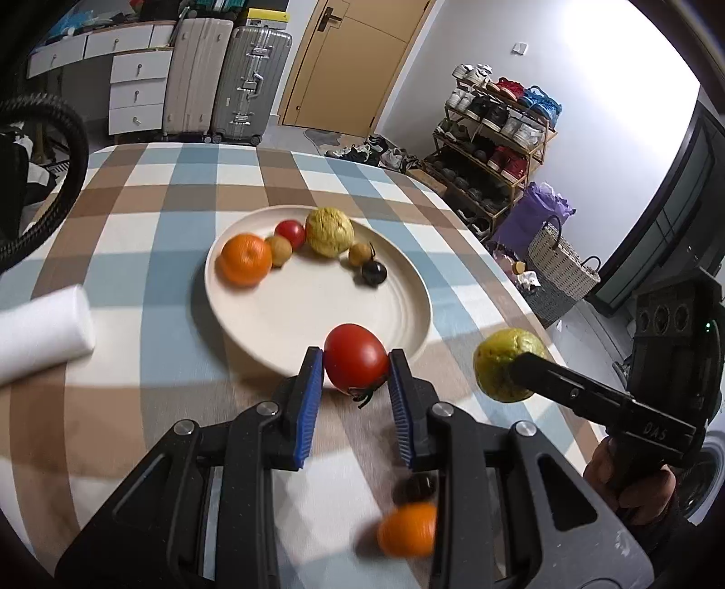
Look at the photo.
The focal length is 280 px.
Depth of the spot at pixel (x=374, y=134) from the viewer?
(1) 2.67 metres
(2) 6.73 metres
(3) 10.69 metres
(4) 4.24 metres
1
distance camera the spot at pixel (x=256, y=102)
(1) 1.41 metres
(2) 2.86 metres
1
Which sits in front relative to the camera, the spot at pixel (x=524, y=158) or the spot at pixel (x=298, y=137)?
(1) the spot at pixel (x=298, y=137)
(2) the spot at pixel (x=524, y=158)
2
Is the spot at pixel (x=361, y=132) less than 1 metre out from the lens?
(1) No
(2) Yes
1
